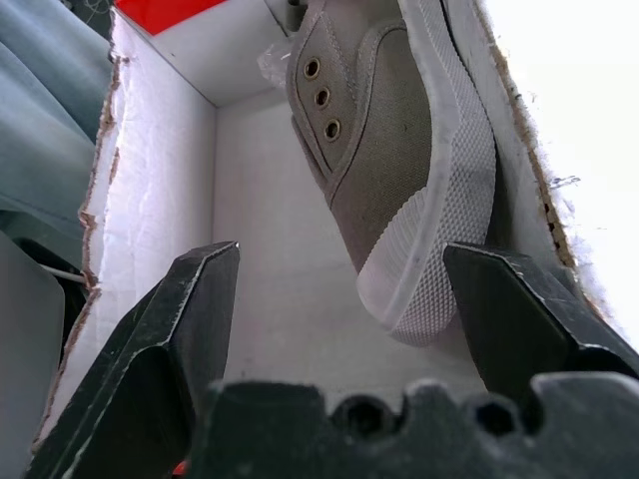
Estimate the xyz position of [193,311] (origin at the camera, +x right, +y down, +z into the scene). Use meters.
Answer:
(-0.021, 0.013, 0.068)

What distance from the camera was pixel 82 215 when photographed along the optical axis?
142 mm

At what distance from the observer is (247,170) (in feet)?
0.729

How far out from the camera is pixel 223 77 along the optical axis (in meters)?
0.241

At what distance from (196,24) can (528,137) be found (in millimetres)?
184

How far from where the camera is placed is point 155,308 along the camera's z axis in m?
0.065

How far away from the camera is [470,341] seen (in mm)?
88

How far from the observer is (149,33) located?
20.5cm

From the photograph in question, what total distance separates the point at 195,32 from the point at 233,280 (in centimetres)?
17.2

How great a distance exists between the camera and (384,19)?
123 mm

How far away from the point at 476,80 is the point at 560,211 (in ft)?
0.149

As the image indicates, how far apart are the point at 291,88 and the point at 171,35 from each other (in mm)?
103

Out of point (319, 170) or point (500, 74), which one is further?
point (319, 170)

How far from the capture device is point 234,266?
0.096 metres

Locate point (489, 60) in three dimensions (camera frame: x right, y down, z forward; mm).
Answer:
(44, -45, 99)

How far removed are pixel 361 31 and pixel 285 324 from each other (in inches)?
4.74

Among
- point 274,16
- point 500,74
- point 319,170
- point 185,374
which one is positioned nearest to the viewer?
point 185,374

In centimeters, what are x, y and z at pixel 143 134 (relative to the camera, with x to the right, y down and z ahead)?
(-8.4, -5.1, 19.2)

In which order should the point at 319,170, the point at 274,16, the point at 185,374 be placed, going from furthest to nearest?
the point at 274,16, the point at 319,170, the point at 185,374

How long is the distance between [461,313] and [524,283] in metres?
0.022

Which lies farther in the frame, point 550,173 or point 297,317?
point 297,317

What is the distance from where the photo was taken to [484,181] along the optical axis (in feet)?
0.321
